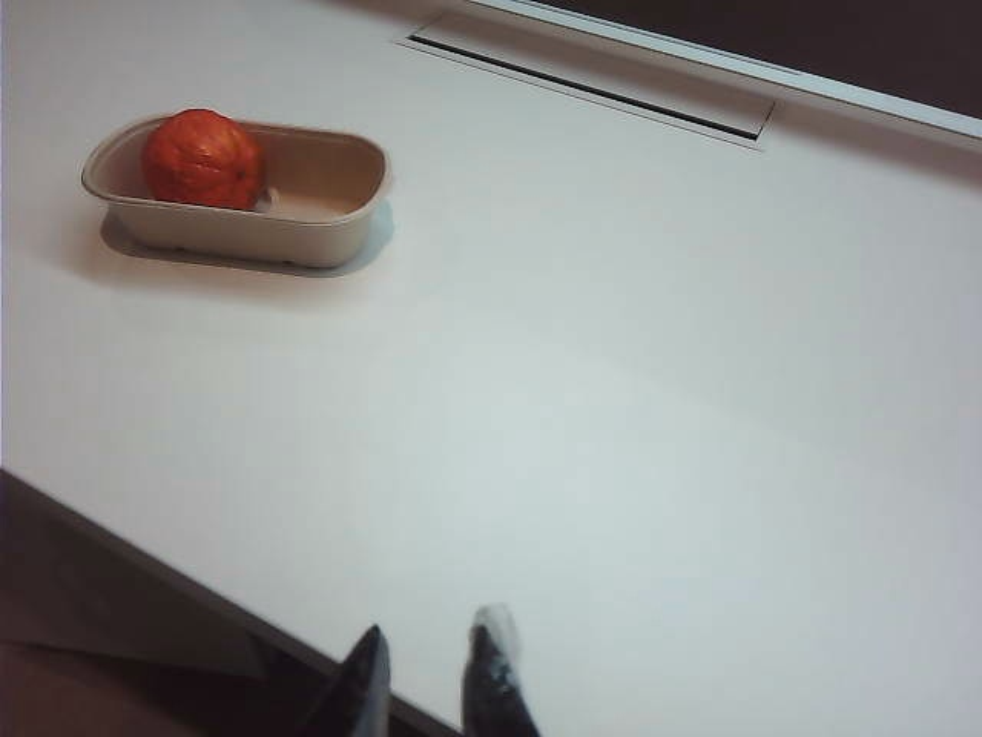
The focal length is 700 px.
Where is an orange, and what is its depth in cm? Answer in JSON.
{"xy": [200, 158], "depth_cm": 43.2}
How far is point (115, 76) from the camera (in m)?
0.631
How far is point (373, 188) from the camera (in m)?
0.485
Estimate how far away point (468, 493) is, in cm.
35.4
